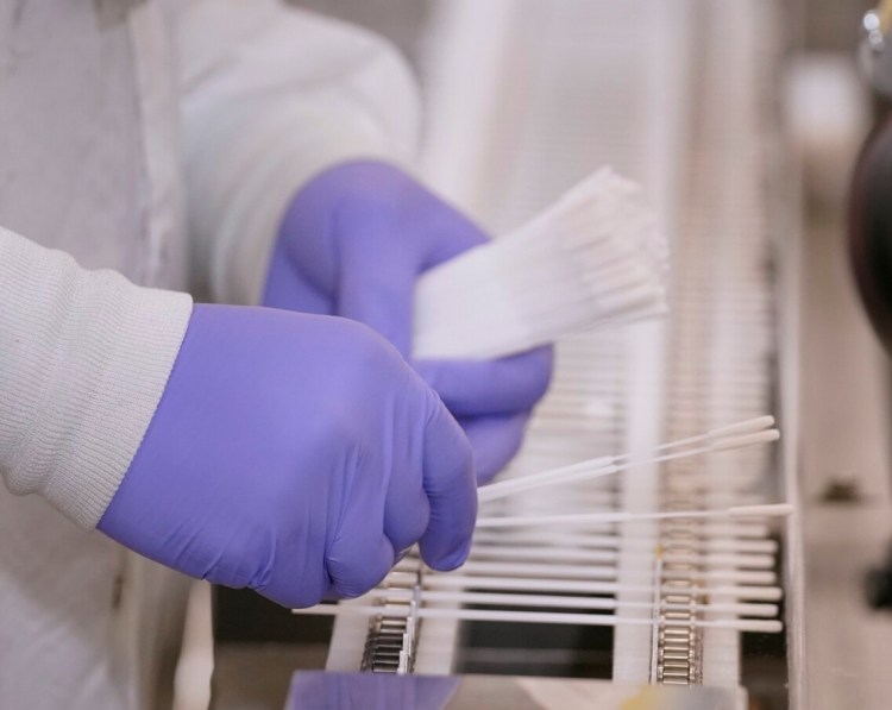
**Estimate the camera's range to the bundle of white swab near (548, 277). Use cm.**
About 59.1 cm

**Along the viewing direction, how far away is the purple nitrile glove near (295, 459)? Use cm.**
About 49.8 cm

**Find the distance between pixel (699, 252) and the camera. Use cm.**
About 75.5 cm

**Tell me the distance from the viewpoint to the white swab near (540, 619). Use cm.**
About 55.7 cm

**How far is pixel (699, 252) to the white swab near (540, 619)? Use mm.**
About 248 mm

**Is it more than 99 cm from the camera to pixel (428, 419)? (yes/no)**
No

